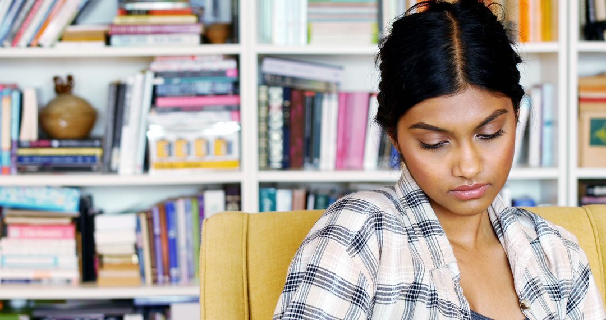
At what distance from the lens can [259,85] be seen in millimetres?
2061

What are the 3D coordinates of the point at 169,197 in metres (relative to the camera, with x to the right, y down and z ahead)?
(-0.44, 0.12, 2.18)

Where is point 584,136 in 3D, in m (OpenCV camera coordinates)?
(0.84, -0.07, 1.98)

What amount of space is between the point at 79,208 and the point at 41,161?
0.18m

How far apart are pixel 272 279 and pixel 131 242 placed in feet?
3.41

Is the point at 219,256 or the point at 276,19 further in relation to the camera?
the point at 276,19

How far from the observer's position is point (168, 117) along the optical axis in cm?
193

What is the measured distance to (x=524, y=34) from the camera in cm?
192

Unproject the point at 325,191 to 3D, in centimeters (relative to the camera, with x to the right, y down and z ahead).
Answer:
(7, 10, 207)

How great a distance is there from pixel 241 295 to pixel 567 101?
1331 mm

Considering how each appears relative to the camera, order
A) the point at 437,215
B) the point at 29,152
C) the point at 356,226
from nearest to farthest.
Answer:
1. the point at 356,226
2. the point at 437,215
3. the point at 29,152

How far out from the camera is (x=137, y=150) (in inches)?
77.0

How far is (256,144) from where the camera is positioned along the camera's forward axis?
76.0 inches

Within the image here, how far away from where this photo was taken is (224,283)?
3.39 ft

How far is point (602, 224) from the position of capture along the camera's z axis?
45.5 inches

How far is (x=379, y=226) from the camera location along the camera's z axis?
863mm

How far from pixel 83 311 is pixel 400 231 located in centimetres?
141

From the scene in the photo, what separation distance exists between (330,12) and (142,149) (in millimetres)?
690

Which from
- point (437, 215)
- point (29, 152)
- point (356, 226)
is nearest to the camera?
point (356, 226)

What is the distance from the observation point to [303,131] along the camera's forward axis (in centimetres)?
197

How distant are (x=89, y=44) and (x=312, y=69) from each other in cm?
66

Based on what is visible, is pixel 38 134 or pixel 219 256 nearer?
pixel 219 256

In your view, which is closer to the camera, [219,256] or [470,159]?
[470,159]
